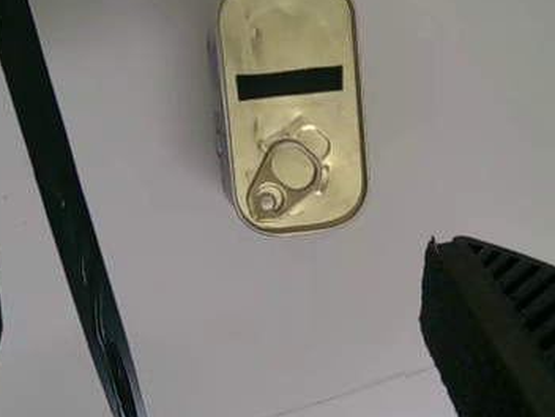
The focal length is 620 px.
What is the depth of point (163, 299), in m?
0.291
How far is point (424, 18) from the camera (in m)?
0.301
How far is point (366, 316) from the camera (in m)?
0.313
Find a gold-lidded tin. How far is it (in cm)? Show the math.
Position in the image: (283, 32)
Edge pixels: (218, 109), (360, 98)
Apparent span = sqrt((360 - 218)^2 + (109 - 98)^2) = 142 px
Physical span: about 5.8 cm
Distance = focal length * physical span / apparent span = 620 * 5.8 / 142 = 25.3 cm
